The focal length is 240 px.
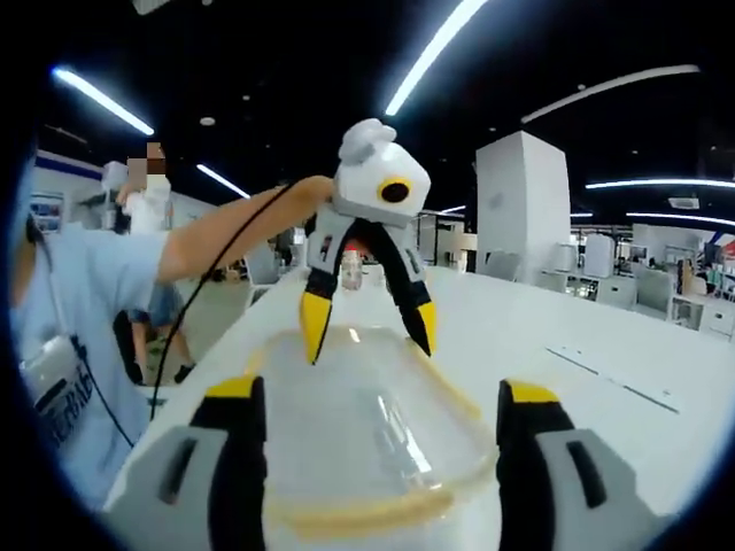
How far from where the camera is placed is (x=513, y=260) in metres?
1.700

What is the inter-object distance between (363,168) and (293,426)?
0.776 feet

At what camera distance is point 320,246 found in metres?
0.183

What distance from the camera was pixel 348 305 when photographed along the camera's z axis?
655 millimetres

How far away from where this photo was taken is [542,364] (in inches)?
11.80

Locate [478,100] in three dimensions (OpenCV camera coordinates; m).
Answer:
(1.237, -2.271, 2.277)

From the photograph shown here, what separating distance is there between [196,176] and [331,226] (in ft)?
19.780

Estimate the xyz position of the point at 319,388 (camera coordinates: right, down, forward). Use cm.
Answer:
(-7.2, 13.0, 25.8)

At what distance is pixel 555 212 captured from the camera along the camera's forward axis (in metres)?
2.670

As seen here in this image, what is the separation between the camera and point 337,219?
7.78 inches

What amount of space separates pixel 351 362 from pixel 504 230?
3.199 meters

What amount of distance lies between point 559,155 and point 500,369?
4.107 meters

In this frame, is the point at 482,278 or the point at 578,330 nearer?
the point at 578,330

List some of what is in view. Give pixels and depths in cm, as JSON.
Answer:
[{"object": "lid", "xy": [356, 425], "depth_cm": 19.9}]

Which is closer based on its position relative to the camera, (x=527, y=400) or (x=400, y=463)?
(x=527, y=400)

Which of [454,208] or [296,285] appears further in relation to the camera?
[454,208]

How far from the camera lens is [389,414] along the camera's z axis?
0.216 metres

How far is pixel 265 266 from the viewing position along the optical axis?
4.955 feet
